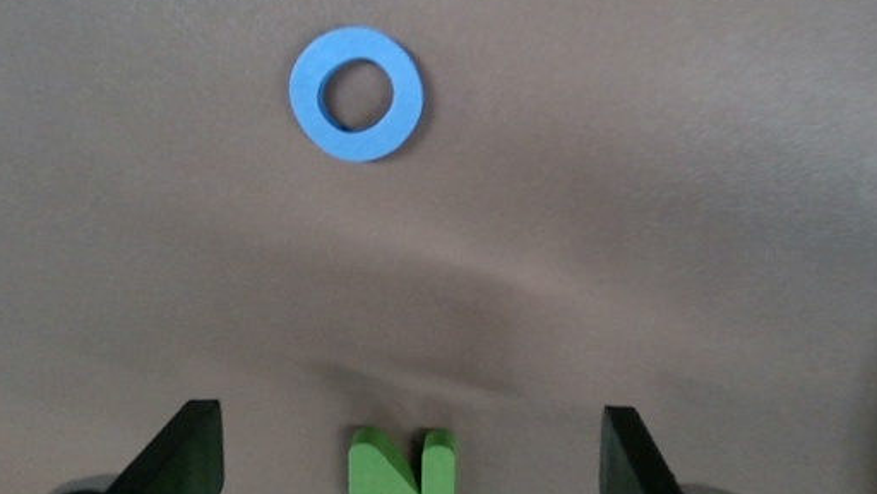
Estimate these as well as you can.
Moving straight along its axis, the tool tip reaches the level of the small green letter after 20 millimetres.
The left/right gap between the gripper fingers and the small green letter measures 10 millimetres left.
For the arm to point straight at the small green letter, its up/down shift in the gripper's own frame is 22 millimetres down.
